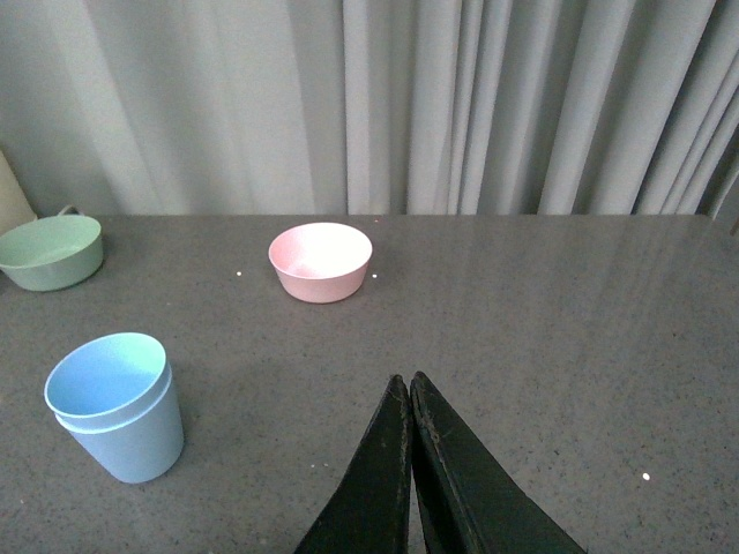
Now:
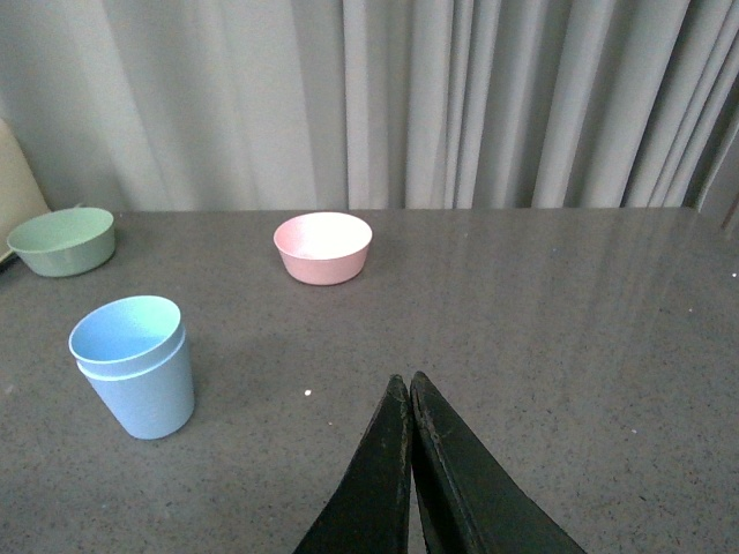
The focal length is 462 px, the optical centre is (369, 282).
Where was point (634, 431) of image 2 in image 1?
[646, 476]
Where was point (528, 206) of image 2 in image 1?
[535, 212]
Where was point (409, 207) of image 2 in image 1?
[411, 212]
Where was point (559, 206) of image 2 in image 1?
[567, 212]
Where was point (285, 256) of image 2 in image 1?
[281, 273]
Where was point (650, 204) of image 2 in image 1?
[663, 211]
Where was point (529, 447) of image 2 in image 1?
[535, 494]
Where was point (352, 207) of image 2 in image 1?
[352, 211]
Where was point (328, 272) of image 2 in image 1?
[326, 291]
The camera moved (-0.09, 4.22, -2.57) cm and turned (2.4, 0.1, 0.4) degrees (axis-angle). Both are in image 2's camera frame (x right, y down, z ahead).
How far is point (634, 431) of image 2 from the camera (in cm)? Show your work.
In image 1: (646, 476)
Lens distortion: small
With the camera's turn undone = (646, 476) rotated by (-2.4, -0.1, -0.4) degrees = (652, 497)
Parallax in y = 497 - 431 = 66 px
Pixels from centre = 497 - 282 = 215 px
Depth = (focal length · move down - pixels from centre · move ahead) / parallax = (462 · 4.22 - 215 · (-2.57)) / 66 = (1949.64 - (-552.55)) / 66 = 2502.19 / 66 = 37.9 cm
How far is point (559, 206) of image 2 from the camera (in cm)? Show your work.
In image 1: (567, 212)
Lens distortion: small
With the camera's turn undone = (567, 212) rotated by (-2.4, -0.1, -0.4) degrees = (565, 230)
Parallax in y = 230 - 206 = 24 px
Pixels from centre = 230 - 282 = -52 px
Depth = (focal length · move down - pixels from centre · move ahead) / parallax = (462 · 4.22 - (-52) · (-2.57)) / 24 = (1949.64 - 133.64) / 24 = 1816 / 24 = 75.7 cm
